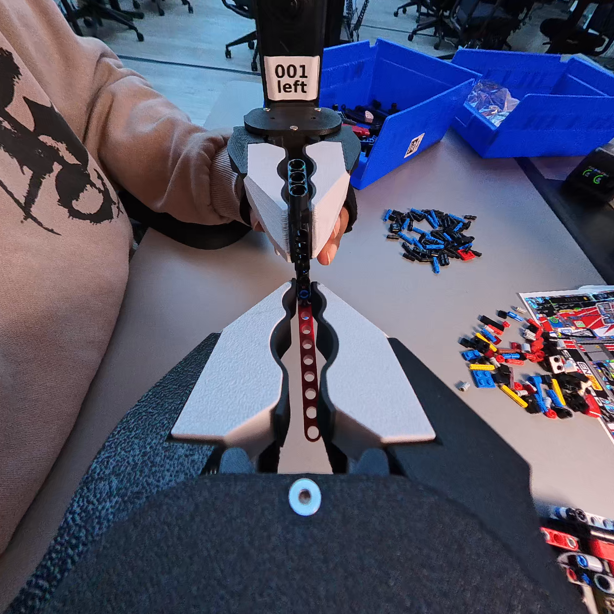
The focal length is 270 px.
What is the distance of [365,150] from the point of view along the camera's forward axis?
451 millimetres

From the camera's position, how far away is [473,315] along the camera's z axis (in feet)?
0.971

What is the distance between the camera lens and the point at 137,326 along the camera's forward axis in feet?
0.831

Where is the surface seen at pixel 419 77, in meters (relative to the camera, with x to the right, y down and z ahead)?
(0.205, -0.418, 0.494)

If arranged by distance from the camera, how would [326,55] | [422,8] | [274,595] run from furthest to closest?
[422,8] → [326,55] → [274,595]

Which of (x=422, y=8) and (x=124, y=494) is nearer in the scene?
(x=124, y=494)

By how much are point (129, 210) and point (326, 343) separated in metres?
0.342

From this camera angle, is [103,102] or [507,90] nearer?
[103,102]

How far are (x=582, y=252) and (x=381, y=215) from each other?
283 millimetres

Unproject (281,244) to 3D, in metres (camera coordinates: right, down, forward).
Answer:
(-0.013, -0.031, 0.136)

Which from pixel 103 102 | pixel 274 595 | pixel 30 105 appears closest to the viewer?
pixel 274 595

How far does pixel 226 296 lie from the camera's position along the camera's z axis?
0.920 feet

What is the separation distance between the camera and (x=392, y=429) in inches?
2.56

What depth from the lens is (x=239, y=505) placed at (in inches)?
1.89

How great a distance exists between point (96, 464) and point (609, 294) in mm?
480

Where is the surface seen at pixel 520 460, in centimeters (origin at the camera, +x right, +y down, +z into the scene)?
(16.6, 11.9, 20.8)

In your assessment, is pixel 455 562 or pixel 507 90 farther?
pixel 507 90

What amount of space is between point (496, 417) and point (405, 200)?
0.310 m

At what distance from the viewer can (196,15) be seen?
331.1 centimetres

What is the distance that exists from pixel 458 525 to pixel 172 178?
13.37 inches

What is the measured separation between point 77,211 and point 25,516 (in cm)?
22.4

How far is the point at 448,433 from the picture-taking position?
0.064 meters

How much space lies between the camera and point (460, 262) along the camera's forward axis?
34.0 centimetres
